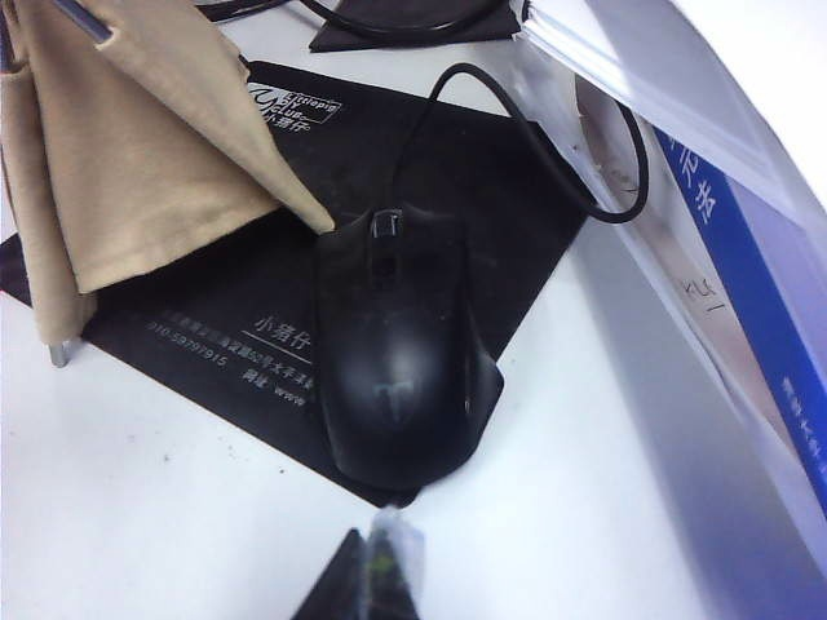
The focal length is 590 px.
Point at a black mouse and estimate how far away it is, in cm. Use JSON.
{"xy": [394, 348], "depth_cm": 18.5}
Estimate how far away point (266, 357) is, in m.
0.233
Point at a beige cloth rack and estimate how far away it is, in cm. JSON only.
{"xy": [124, 142], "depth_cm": 19.6}
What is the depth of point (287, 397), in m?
0.220
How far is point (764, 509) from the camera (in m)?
0.175
